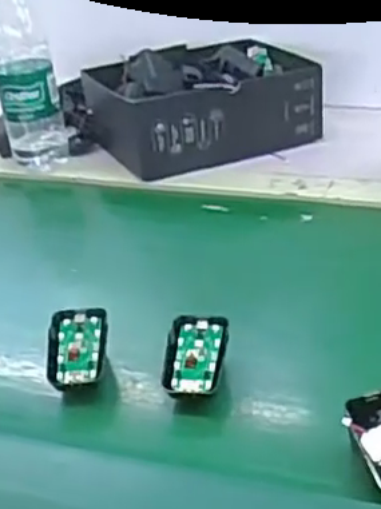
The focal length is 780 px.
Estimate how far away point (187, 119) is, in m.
0.896
